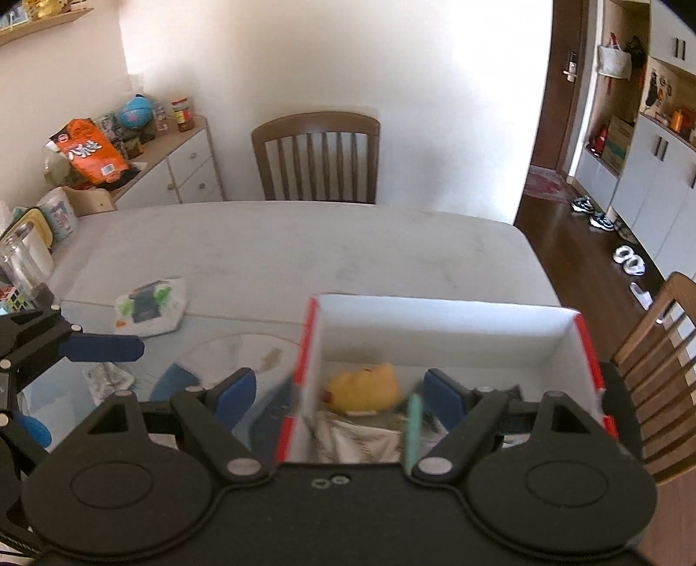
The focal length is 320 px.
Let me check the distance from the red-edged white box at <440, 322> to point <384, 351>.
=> about 70 millimetres
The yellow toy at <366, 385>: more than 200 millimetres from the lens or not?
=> yep
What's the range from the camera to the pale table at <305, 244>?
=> about 525 millimetres
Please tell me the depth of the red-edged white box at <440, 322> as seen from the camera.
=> about 307 millimetres
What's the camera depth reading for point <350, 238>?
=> about 529 millimetres
